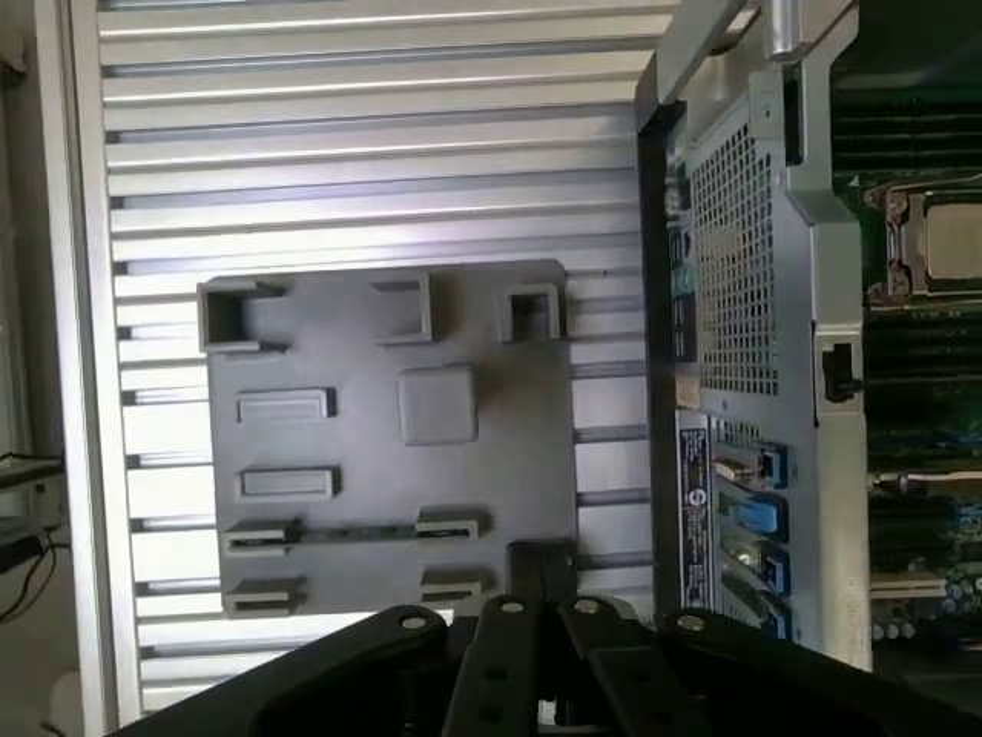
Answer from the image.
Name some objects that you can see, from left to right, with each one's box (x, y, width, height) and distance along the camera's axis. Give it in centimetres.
1. gray plastic board: [199, 261, 378, 355], 36.3 cm
2. metal computer server chassis: [637, 2, 233, 666], 24.6 cm

